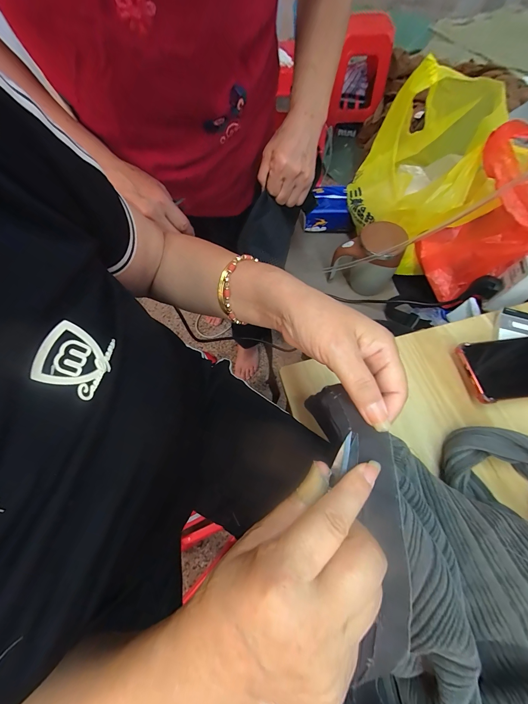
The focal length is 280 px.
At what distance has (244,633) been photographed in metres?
0.131

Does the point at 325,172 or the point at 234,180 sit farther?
the point at 325,172

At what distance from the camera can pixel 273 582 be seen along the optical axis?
12.9cm

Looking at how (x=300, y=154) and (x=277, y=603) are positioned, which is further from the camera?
(x=300, y=154)

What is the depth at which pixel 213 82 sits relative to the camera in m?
0.329

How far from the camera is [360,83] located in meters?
1.560

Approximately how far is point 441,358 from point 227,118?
1.437 feet

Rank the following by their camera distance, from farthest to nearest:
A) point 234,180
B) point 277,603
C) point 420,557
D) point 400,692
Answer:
point 234,180, point 400,692, point 420,557, point 277,603

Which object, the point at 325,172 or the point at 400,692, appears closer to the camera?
the point at 400,692

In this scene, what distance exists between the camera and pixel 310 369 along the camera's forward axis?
367 millimetres

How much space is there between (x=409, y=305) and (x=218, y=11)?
0.521 m

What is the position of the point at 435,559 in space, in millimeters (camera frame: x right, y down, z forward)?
(110, 133, 179)

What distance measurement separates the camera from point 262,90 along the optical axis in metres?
0.370

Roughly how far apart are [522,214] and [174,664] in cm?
62.1

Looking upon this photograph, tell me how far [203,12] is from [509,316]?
495 mm

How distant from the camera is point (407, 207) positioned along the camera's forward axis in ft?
1.641

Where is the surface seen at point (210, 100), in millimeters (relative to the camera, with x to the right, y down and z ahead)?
(-67, -316, 350)

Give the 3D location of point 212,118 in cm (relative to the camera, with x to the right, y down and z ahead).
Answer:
(-6.9, -31.5, 37.7)

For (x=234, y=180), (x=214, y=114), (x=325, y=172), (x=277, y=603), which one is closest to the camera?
(x=277, y=603)

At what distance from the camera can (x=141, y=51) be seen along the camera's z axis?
11.00 inches

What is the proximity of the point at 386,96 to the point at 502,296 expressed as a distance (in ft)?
5.395

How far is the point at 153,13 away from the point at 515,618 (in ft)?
1.953

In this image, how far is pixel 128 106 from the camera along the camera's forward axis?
33.2 cm
